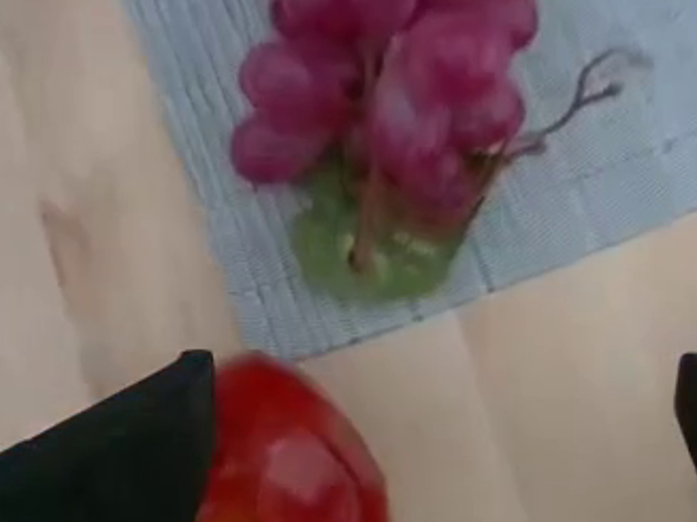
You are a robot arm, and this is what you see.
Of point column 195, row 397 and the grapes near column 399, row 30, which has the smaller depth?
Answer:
Point column 195, row 397.
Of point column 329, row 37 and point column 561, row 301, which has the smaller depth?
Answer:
Point column 329, row 37.
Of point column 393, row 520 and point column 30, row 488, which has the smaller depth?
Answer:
Point column 30, row 488.
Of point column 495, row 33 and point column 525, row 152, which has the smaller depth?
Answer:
Point column 495, row 33.
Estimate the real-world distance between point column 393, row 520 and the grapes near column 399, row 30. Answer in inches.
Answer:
4.5 in.
